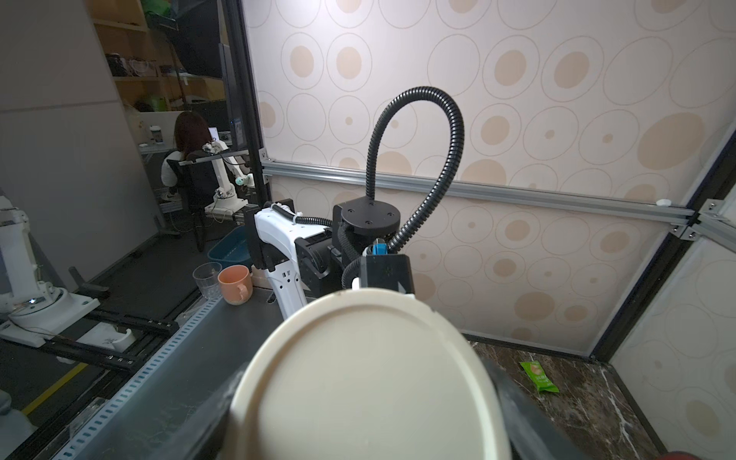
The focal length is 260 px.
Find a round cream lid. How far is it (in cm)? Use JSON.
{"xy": [366, 380], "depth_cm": 7.9}
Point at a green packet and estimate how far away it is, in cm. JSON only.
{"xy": [533, 368], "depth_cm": 68.7}
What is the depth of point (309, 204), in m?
0.746
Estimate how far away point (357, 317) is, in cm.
8.4
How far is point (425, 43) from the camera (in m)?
0.523
